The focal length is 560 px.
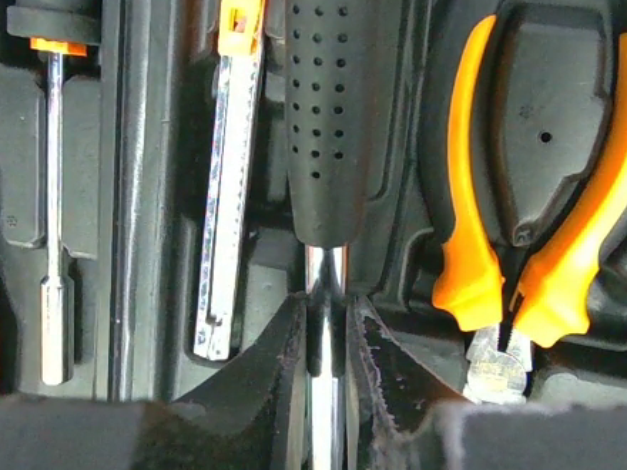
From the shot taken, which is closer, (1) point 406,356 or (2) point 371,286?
(1) point 406,356

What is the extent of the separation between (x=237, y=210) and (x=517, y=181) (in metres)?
0.07

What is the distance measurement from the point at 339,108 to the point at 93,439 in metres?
0.08

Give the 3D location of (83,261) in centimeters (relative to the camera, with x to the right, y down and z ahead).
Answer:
(-7.1, 0.8, 17.3)

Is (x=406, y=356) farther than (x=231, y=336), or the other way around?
(x=231, y=336)

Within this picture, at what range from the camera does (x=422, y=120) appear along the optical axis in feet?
0.45

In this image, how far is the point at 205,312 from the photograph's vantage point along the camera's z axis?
0.15m

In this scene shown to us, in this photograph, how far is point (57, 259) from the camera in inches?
6.62

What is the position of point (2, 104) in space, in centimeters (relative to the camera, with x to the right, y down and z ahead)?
(-8.8, -3.7, 15.9)

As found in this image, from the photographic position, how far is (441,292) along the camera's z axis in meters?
0.14

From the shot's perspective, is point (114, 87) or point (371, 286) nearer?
point (114, 87)

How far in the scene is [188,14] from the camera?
0.14 meters

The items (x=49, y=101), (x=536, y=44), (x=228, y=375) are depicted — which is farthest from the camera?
(x=49, y=101)

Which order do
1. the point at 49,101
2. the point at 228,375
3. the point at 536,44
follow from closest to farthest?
the point at 228,375 < the point at 536,44 < the point at 49,101

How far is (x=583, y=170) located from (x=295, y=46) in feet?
0.26

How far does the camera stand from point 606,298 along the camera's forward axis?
0.502 feet

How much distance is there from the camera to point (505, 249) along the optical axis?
0.15 metres

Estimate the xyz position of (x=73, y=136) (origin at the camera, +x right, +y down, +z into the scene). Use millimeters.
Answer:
(-67, -28, 157)

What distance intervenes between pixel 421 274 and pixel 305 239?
55 millimetres

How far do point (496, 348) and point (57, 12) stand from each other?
0.14m

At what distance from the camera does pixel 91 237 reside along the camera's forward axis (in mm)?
163

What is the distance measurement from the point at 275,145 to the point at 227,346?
0.190ft

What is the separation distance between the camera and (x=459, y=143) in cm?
13.3
